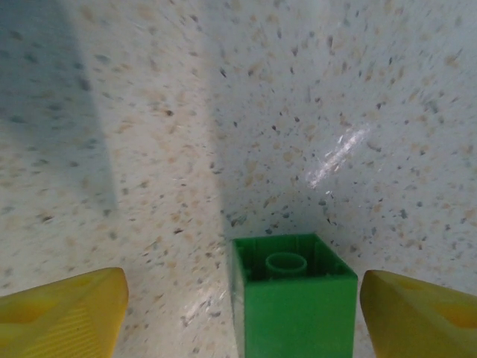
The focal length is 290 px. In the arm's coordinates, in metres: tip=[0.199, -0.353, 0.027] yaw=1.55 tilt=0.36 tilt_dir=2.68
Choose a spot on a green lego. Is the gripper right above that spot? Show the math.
Green lego: pixel (294, 297)
Going straight down, the gripper lands at: (242, 285)
Gap right in the image: about 0.011 m
Gap up in the image: about 0.005 m, after correcting for the viewing angle (in raw pixels, the point is below the landing spot)
Image right, in the arm's axes = (cos(yaw), sin(yaw)) = (cos(1.55), sin(1.55)) = (0.021, 1.000)
Image up, in the arm's axes = (-sin(yaw), cos(yaw)) = (-1.000, 0.021)
Move = gap right * image right + gap up * image up = 0.011 * (0.021, 1.000) + 0.005 * (-1.000, 0.021) = (-0.005, 0.011) m
New position = tip + move = (0.199, -0.353) + (-0.005, 0.011) = (0.194, -0.342) m
Length of the move = sqrt((-0.005)^2 + 0.011^2) = 0.012 m
Lined up (within 0.02 m)? 0.012 < 0.02, so yes
